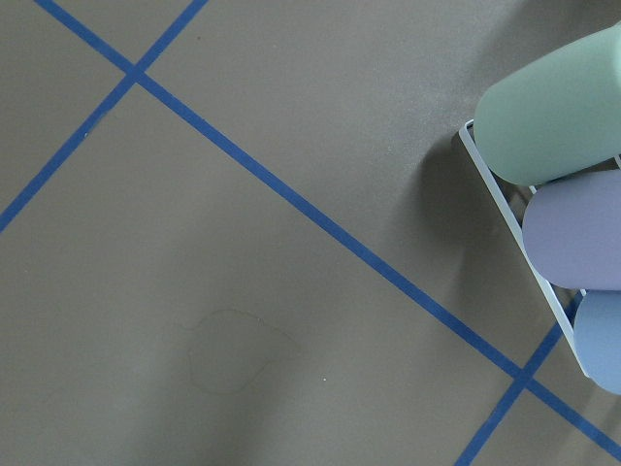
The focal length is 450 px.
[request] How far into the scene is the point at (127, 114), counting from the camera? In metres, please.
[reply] ~0.362 meters
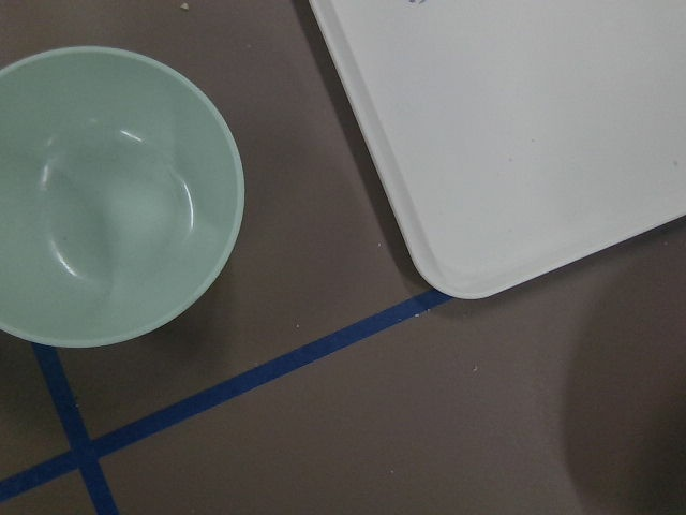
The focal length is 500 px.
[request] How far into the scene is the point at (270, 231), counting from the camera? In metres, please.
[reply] ~0.278 meters
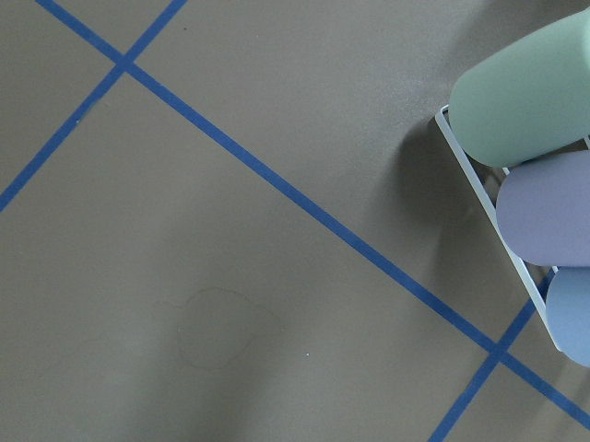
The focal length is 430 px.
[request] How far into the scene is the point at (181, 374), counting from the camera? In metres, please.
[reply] ~0.340 meters
